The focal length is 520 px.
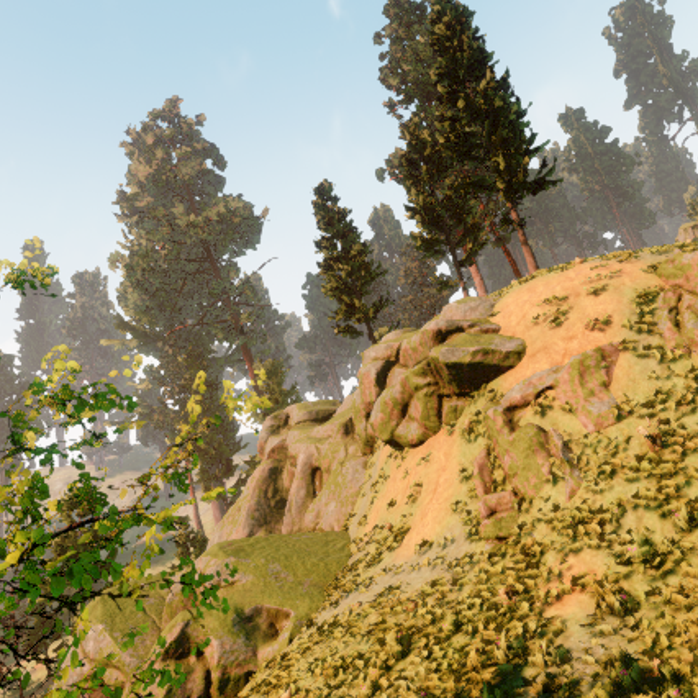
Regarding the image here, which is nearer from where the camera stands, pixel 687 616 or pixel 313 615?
pixel 687 616

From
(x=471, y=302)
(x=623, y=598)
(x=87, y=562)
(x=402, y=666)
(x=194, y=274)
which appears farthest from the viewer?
(x=194, y=274)

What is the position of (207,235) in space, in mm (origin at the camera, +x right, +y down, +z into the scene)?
(-18215, -15069, 68882)

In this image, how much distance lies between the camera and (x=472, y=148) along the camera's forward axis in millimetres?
25495

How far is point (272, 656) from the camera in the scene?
54.7 feet

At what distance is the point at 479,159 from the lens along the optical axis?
25.8 metres

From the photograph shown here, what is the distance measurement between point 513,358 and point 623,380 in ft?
12.3

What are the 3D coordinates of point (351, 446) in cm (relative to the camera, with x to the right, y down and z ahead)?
(24, 504, 2826)

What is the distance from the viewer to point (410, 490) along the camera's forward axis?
19450 millimetres

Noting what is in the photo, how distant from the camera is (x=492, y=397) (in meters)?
17.2

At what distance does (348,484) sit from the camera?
2609cm

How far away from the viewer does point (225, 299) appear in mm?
72233

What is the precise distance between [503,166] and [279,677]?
20.8 m

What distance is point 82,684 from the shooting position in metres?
4.47

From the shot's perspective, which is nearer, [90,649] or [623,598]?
[623,598]

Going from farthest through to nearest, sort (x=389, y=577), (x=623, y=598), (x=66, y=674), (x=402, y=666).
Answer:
1. (x=389, y=577)
2. (x=402, y=666)
3. (x=623, y=598)
4. (x=66, y=674)

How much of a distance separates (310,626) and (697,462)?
11.8m

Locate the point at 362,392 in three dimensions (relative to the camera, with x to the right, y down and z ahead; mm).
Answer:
(771, 2032, 25941)

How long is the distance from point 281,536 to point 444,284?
760 inches

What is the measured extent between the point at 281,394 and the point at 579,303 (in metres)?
45.2

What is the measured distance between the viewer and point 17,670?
6.58 m

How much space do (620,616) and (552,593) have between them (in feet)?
5.27
